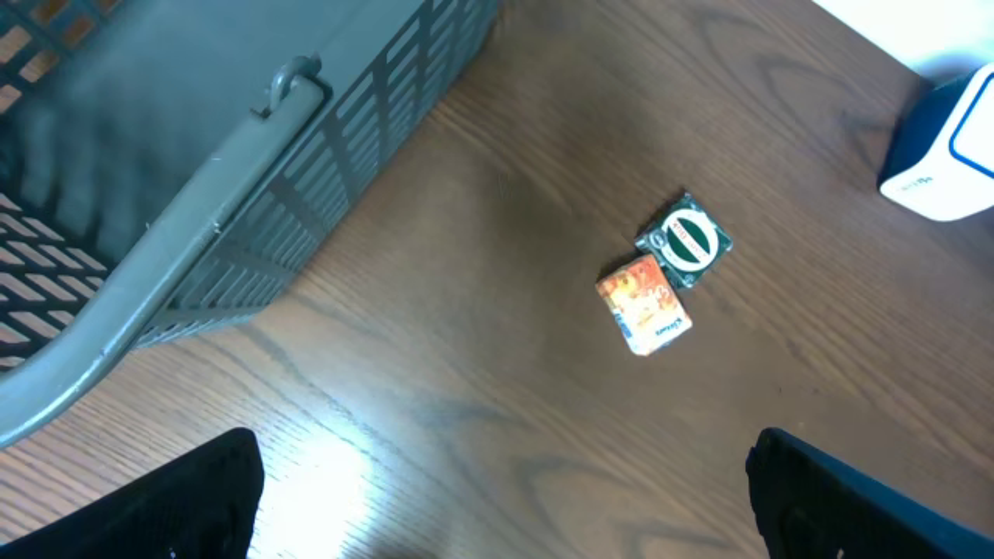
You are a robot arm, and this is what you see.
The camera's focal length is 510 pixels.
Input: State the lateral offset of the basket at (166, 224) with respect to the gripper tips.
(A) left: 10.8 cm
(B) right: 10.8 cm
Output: (A) left: 10.8 cm
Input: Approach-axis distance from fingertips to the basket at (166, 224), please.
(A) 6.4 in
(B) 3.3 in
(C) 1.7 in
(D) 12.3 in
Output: (B) 3.3 in
